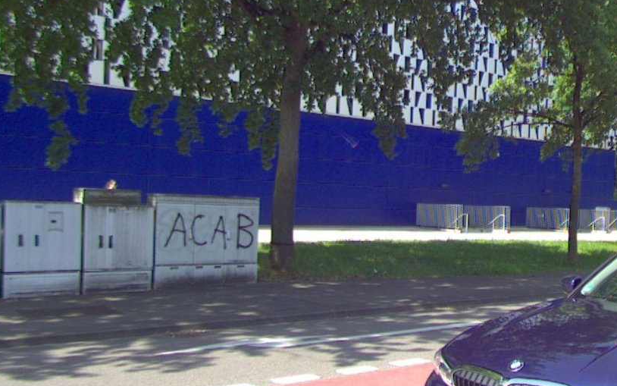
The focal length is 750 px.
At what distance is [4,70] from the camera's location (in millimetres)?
17114

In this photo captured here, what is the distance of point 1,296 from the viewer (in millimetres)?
12367

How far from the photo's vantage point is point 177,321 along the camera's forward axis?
34.9ft

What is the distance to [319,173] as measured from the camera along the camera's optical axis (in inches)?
1299

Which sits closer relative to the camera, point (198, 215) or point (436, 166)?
point (198, 215)

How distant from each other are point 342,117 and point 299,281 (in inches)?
762

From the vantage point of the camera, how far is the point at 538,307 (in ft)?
15.2

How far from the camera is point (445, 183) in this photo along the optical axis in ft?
121

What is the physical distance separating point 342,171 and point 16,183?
519 inches

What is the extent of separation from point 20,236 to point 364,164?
23.1 metres

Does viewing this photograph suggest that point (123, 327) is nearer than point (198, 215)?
Yes

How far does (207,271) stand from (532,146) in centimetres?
3025

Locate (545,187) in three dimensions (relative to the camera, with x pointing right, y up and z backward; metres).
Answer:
(13.40, 0.32, -41.14)

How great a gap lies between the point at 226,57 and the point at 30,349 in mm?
11479

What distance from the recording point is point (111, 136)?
92.6ft

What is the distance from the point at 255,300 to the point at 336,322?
6.32 ft

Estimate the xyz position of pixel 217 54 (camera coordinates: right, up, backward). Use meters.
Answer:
(-1.88, 2.83, -16.61)

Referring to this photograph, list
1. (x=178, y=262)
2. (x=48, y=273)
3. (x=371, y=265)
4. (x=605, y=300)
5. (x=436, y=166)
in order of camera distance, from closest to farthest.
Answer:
(x=605, y=300)
(x=48, y=273)
(x=178, y=262)
(x=371, y=265)
(x=436, y=166)

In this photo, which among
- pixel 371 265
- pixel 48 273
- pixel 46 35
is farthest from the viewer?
pixel 371 265

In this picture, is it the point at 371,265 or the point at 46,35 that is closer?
the point at 46,35

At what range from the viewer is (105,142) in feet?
92.3

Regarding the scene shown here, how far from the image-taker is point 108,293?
42.8 feet

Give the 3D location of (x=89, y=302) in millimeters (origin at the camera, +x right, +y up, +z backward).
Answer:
(-3318, -1642, -12160)
